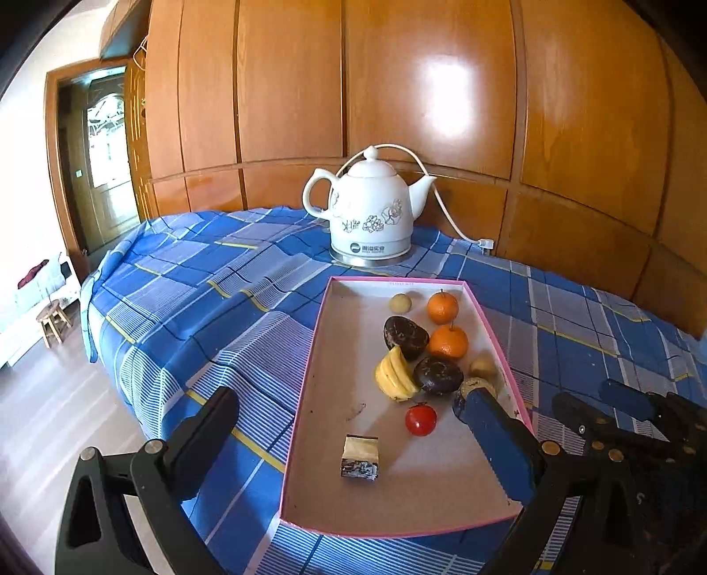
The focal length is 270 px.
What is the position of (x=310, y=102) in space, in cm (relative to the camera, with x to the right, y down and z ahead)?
(-10.1, -50.5, 52.3)

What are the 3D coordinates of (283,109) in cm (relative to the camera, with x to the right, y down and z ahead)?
(-18.0, -52.4, 55.8)

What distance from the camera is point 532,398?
22.7 cm

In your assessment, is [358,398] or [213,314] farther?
[213,314]

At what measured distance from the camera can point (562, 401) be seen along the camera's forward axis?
122mm

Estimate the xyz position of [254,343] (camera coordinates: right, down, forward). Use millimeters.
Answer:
(-105, 38, 279)

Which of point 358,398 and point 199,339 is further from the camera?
point 199,339

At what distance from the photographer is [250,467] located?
0.184 meters

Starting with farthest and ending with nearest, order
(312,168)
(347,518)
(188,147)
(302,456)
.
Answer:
(188,147)
(312,168)
(302,456)
(347,518)

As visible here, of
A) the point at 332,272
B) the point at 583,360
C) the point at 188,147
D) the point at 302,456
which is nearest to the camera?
the point at 302,456

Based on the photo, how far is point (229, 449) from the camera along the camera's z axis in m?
0.192

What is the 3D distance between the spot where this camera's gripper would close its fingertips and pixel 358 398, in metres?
0.117

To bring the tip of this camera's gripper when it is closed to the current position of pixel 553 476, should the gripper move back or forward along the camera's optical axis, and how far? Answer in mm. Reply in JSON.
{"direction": "back", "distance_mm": 81}

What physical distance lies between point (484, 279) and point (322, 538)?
0.427 meters

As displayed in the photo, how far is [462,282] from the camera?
1.139ft

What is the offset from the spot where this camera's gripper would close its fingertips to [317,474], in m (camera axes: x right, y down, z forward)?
(-0.026, 0.091, 0.046)

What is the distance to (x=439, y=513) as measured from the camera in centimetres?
14.6

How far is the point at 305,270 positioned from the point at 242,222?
37.9 cm

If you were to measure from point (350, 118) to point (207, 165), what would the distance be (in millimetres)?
585

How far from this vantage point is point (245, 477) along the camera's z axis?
0.584ft

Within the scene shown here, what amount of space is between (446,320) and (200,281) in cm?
40.6

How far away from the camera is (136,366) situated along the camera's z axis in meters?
0.258

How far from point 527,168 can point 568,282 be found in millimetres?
242

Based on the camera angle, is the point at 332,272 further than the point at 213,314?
Yes

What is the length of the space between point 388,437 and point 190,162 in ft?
3.672

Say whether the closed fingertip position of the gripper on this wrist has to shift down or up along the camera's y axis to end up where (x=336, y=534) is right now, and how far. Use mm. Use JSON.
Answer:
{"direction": "down", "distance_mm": 98}

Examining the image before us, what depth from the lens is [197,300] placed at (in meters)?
0.357
